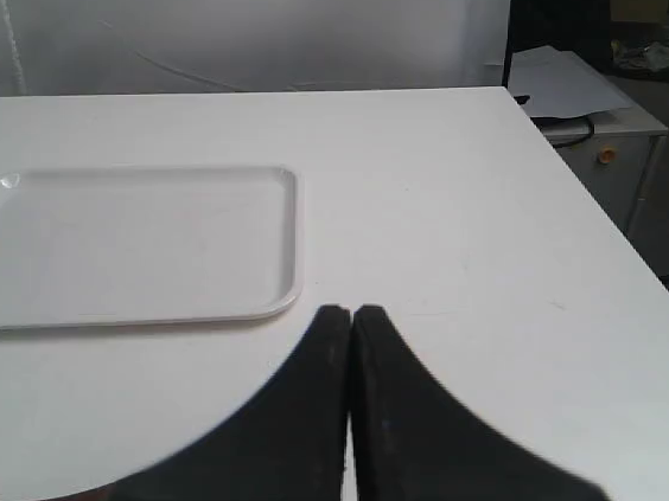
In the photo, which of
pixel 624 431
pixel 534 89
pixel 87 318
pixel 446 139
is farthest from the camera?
pixel 534 89

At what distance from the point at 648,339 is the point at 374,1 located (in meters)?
0.55

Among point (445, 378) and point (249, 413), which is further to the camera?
point (445, 378)

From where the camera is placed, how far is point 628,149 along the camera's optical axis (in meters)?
1.05

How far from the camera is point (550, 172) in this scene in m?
0.54

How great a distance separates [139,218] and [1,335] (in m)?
0.14

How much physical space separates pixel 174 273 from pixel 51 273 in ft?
0.28

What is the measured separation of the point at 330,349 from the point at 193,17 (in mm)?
739

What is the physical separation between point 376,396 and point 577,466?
262mm

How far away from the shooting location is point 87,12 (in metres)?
0.73

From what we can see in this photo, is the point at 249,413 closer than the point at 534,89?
Yes

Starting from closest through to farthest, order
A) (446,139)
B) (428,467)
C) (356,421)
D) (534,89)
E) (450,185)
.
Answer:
(428,467)
(356,421)
(450,185)
(446,139)
(534,89)

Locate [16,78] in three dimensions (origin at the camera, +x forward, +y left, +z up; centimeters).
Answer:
(77.8, 42.3, 22.9)

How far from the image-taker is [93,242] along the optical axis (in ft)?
1.47

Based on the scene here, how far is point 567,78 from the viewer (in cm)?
114.8

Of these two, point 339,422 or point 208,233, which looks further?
point 208,233

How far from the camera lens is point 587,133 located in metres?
1.01

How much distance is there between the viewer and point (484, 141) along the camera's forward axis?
59.5 centimetres

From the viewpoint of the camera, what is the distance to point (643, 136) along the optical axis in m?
1.03

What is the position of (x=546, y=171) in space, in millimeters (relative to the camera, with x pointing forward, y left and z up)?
(546, -199, 75)

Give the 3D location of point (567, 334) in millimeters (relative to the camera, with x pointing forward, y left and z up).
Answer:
(374, -147, -53)

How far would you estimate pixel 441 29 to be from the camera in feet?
2.51

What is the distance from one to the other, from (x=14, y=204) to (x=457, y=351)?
14.74 inches
